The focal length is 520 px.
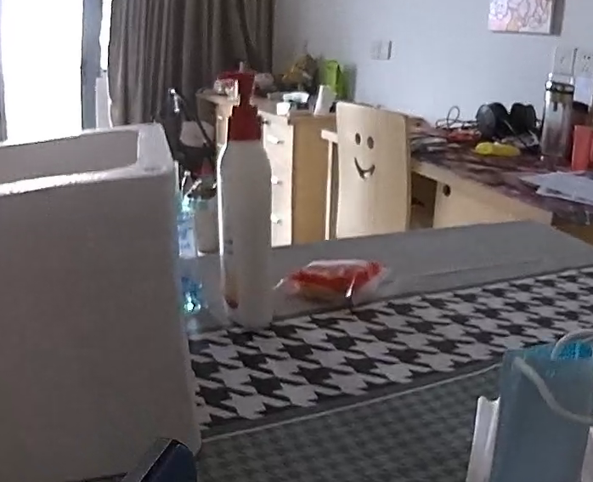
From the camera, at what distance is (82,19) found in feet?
11.125

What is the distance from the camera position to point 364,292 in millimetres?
460

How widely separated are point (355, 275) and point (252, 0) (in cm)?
368.2

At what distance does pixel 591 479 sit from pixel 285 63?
3.604 metres

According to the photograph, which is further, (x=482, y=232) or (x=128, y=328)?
(x=482, y=232)

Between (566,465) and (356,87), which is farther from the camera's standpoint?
(356,87)

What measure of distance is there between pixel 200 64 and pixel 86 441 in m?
3.766

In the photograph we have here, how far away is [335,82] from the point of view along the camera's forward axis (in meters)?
2.699

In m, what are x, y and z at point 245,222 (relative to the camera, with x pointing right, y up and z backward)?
(-0.039, 0.014, -0.397)

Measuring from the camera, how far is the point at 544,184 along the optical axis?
96.4 cm

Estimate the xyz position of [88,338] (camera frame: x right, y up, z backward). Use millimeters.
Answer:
(-101, -43, -233)

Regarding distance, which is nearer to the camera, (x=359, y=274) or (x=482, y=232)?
(x=359, y=274)

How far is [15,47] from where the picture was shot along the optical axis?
127.94 inches

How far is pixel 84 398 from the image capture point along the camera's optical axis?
24.2 centimetres

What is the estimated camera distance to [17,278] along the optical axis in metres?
0.213

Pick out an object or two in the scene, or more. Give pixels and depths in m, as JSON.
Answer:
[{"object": "white foam box", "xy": [33, 309], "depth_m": 0.220}, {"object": "white pump bottle", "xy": [245, 224], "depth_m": 0.398}, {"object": "red packet", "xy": [335, 280], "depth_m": 0.463}]

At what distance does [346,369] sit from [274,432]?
8.5 centimetres

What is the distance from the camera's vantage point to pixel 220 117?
116.63 inches
